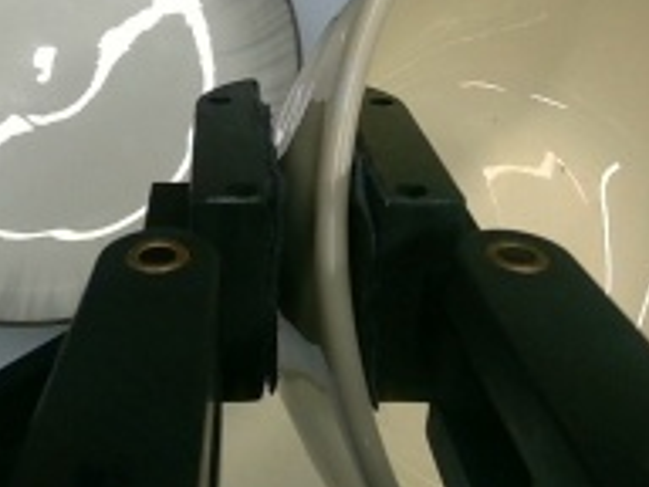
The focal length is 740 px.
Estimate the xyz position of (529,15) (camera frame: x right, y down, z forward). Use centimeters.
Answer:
(4.3, -4.9, 15.8)

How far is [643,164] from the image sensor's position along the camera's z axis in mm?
177

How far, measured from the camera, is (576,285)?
0.07 meters

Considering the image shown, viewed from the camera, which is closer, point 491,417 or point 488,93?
point 491,417

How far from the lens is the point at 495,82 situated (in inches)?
6.61

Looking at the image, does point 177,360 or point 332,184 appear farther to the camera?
point 332,184

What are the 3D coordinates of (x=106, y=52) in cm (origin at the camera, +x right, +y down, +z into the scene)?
(-8.2, -7.2, 26.4)

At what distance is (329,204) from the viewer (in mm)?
88

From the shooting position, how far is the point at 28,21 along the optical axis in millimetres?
259

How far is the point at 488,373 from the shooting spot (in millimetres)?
69

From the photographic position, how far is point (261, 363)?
83 mm

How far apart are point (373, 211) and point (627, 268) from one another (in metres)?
0.13

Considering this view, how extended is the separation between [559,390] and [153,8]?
0.25m

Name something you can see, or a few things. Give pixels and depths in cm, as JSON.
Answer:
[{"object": "shallow grey-rimmed plate", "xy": [25, 69], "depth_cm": 25.8}]

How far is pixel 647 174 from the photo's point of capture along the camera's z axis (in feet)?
0.58

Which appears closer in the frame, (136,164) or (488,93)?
(488,93)

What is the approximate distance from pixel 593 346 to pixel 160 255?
0.04 meters
